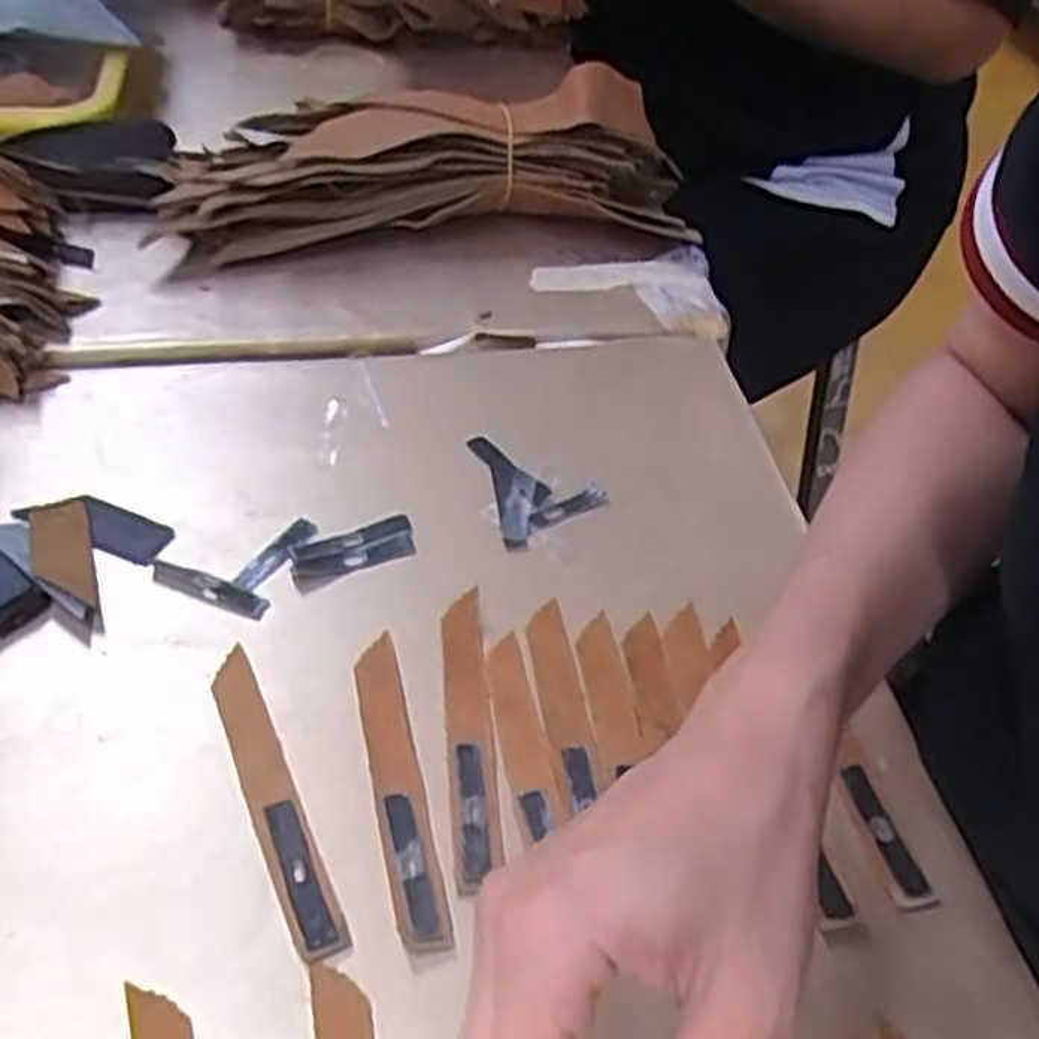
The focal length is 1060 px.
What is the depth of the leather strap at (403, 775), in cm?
37.0
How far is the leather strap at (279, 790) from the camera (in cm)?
36.4
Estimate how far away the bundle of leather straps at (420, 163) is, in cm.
61.4
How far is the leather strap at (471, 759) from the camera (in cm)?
38.5
